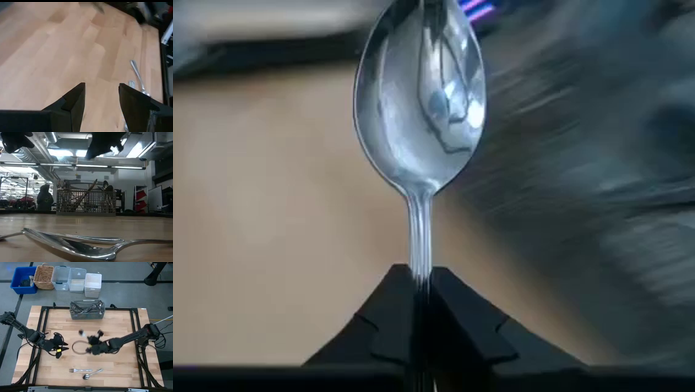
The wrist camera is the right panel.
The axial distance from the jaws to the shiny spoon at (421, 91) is 0.016 meters.
